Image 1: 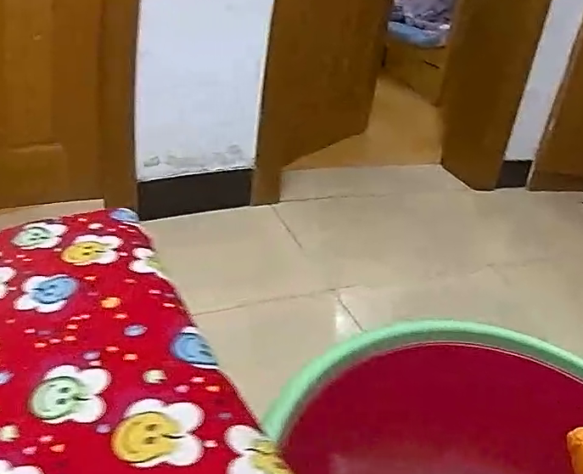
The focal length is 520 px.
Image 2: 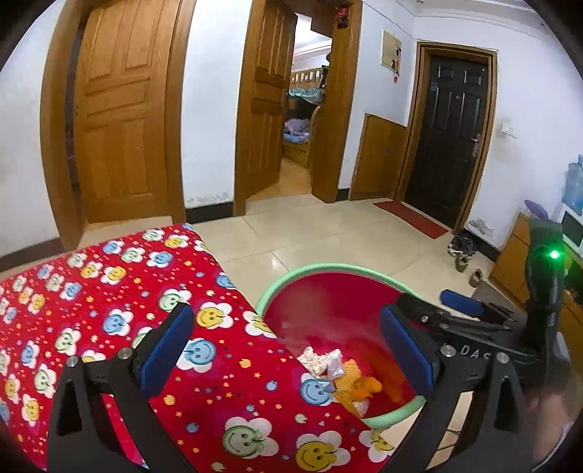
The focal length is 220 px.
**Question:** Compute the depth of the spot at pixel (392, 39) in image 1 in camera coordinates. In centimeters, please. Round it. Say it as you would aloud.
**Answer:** three hundred forty-six centimetres

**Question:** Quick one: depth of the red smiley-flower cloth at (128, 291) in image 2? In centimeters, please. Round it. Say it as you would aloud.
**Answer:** twenty-one centimetres

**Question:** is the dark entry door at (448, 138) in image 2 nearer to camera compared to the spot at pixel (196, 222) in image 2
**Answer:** no

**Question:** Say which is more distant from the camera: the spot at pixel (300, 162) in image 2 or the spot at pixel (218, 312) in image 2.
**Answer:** the spot at pixel (300, 162) in image 2

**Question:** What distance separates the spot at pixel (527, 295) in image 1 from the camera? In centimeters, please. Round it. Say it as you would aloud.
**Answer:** one hundred thirty-two centimetres

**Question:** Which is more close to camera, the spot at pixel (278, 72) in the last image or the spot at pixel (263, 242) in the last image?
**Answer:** the spot at pixel (263, 242) in the last image

